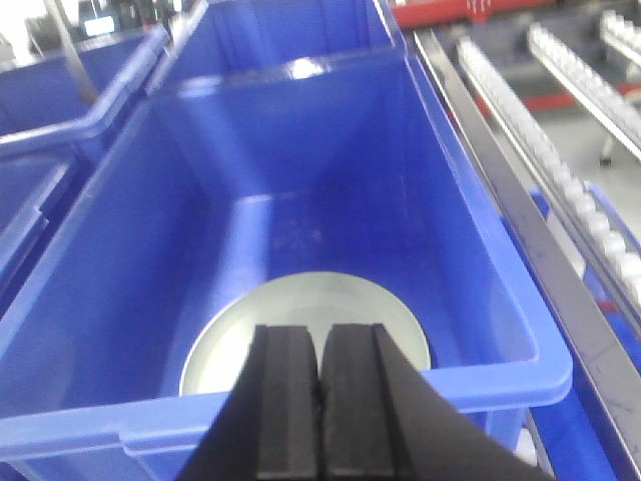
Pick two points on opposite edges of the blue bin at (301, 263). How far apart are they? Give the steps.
True size ~ 34.9 cm
Edges: (21, 291), (510, 243)
Apparent size = sqrt((510 - 21)**2 + (291 - 243)**2) = 491 px
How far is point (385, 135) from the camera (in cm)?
65.5
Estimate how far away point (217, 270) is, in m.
0.602
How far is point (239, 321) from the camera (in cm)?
51.7
